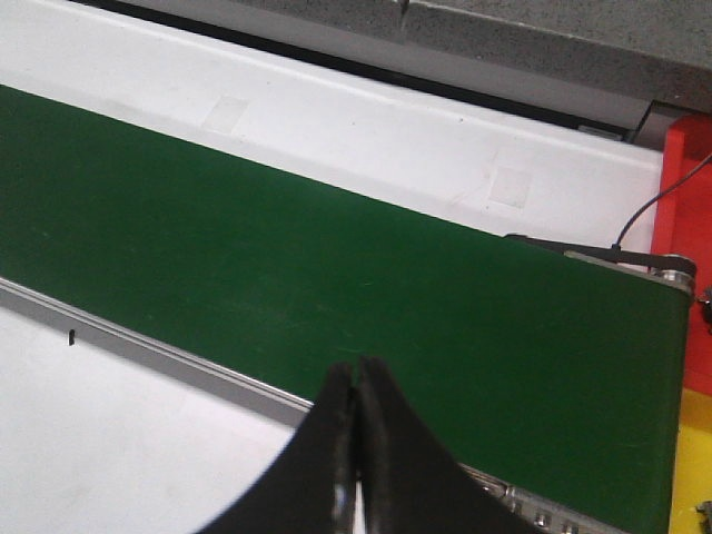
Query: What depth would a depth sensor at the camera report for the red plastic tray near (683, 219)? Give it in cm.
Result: From the viewpoint of this photo, the red plastic tray near (683, 219) is 44.6 centimetres away.
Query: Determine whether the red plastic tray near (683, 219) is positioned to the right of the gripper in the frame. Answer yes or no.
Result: Yes
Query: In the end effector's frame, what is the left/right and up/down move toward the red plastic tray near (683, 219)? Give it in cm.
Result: Aligning the claw with the red plastic tray near (683, 219) in gripper coordinates takes 26.2 centimetres to the right and 6.0 centimetres down.
